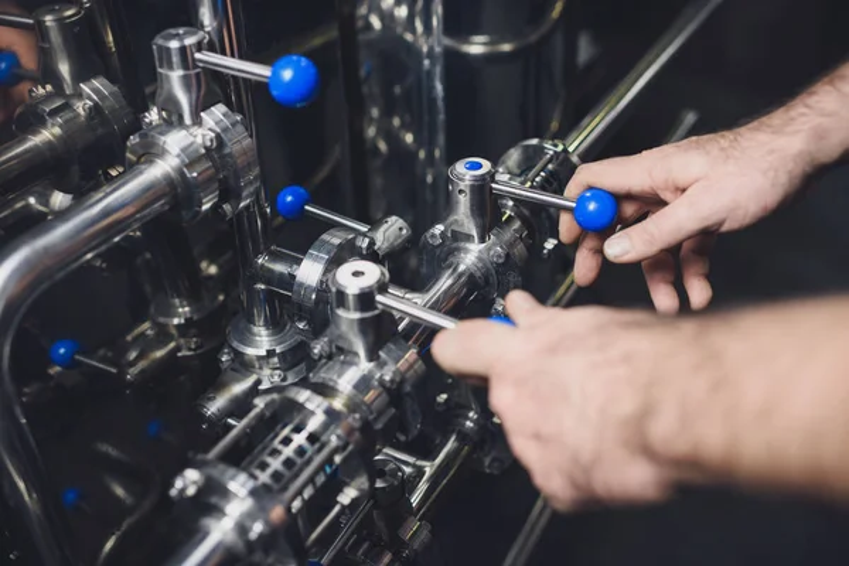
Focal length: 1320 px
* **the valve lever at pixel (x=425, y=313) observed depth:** 999 mm
